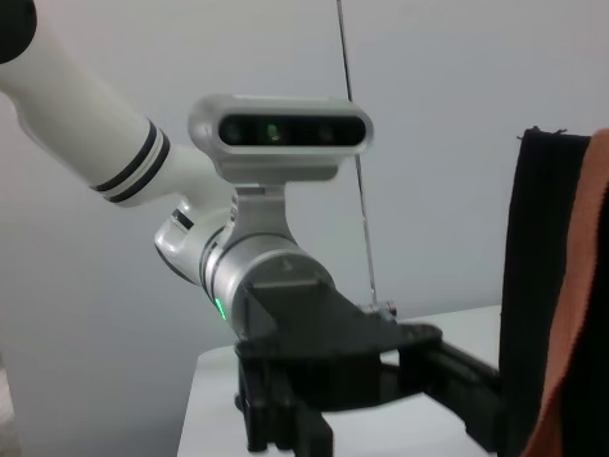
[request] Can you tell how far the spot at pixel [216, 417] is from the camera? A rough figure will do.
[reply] around 62 cm
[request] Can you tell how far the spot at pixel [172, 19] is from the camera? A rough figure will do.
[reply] around 79 cm
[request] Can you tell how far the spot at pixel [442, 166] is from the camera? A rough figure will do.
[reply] around 82 cm
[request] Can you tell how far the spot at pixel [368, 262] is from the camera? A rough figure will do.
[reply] around 83 cm
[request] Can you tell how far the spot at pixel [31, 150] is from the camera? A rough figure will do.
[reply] around 80 cm
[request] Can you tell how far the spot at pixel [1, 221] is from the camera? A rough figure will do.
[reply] around 81 cm
